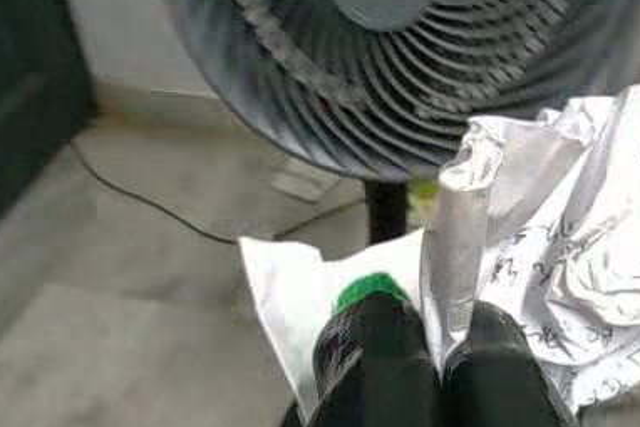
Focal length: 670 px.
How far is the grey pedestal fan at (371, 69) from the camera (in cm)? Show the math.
Real size ≈ 23.7 cm
Edge pixels: (201, 69), (600, 69)
Apparent size = 600 - 201 = 399 px
Distance = focal length * real size / apparent size = 670 * 23.7 / 399 = 39.8 cm
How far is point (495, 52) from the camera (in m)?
0.39
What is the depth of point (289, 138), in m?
0.43
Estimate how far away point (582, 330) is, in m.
0.10
